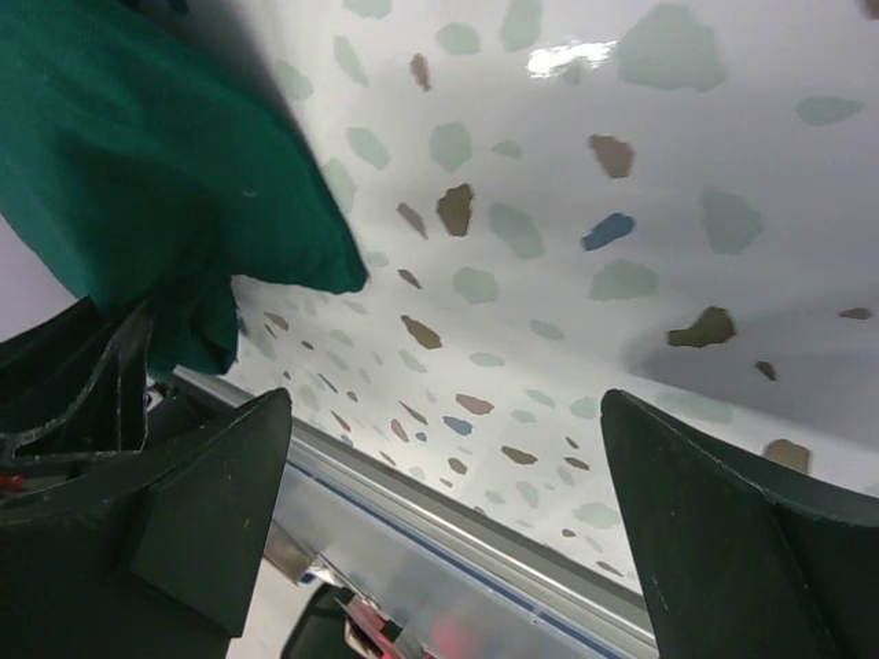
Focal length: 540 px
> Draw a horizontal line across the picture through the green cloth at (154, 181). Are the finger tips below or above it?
The finger tips appear below the green cloth at (154, 181) in the picture.
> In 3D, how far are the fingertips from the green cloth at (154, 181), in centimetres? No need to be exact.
Looks like 14 cm.
